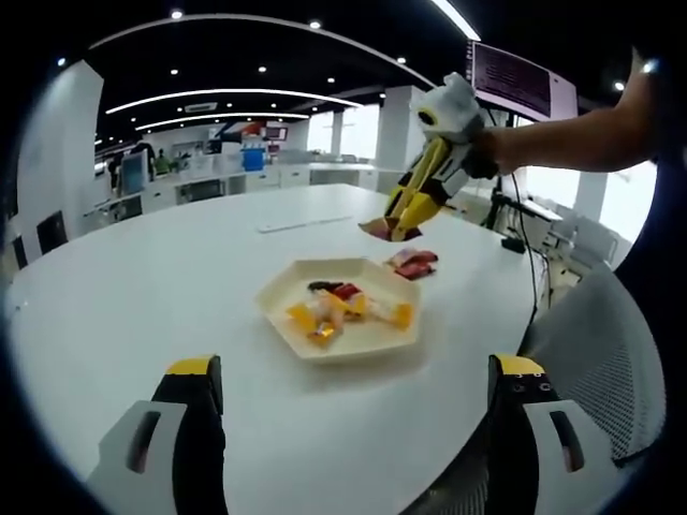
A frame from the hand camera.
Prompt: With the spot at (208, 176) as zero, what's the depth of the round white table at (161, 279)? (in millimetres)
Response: -1583 millimetres.

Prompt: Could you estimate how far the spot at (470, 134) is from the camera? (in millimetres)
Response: 209 millimetres.

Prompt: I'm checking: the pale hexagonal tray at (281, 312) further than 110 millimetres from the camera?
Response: Yes.

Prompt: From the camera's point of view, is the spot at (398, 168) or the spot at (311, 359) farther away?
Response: The spot at (398, 168).

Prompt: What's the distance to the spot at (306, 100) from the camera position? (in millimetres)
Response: 5093 millimetres.

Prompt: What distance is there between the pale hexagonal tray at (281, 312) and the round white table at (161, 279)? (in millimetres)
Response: 267 millimetres.

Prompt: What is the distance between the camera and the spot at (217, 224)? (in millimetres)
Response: 583 millimetres.

